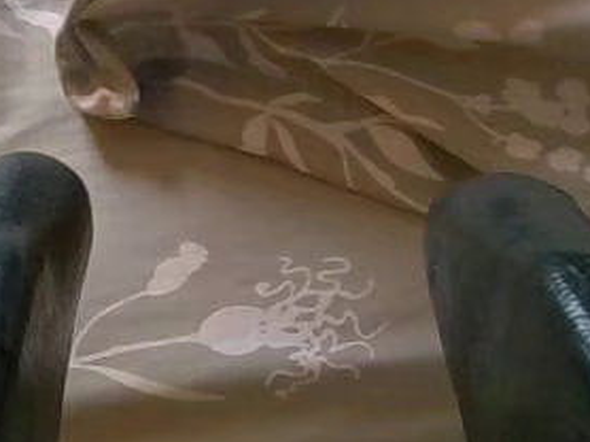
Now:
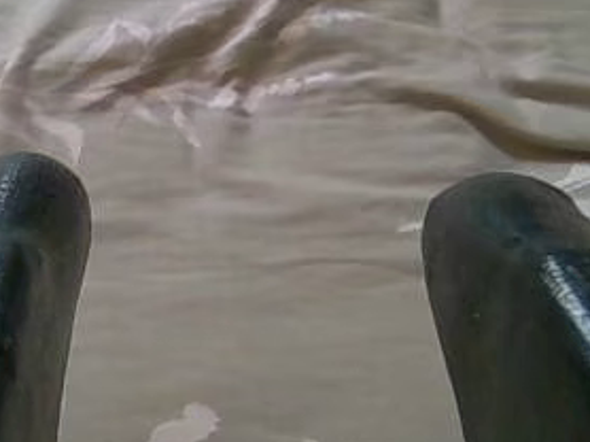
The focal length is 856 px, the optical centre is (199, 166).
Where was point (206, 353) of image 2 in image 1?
[191, 199]
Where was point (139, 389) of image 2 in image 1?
[139, 238]
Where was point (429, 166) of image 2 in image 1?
hidden
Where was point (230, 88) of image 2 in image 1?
out of view
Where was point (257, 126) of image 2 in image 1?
out of view
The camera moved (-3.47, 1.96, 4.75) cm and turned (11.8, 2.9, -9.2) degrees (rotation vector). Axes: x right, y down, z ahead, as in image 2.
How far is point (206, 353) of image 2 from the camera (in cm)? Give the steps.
Same point in image 1: (191, 199)
Lens distortion: small
Without the rotation = (191, 199) rotated by (-11.8, -2.9, 9.2) degrees = (127, 374)
Parallax in x = 127 - 206 = -79 px
Pixels from centre = 127 - 199 = -72 px
Depth = (focal length * move right - pixels from centre * move ahead) / parallax = (856 * (-3.47) - (-72) * 4.75) / (-79) = (-2970.32 - (-342)) / (-79) = -2628.32 / (-79) = 33.3 cm
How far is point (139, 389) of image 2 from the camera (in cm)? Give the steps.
Same point in image 1: (139, 238)
Lens distortion: small
Without the rotation = (139, 238) rotated by (-11.8, -2.9, 9.2) degrees = (66, 407)
Parallax in x = 66 - 139 = -73 px
Pixels from centre = 66 - 199 = -133 px
Depth = (focal length * move right - pixels from centre * move ahead) / parallax = (856 * (-3.47) - (-133) * 4.75) / (-73) = (-2970.32 - (-631.75)) / (-73) = -2338.57 / (-73) = 32.0 cm
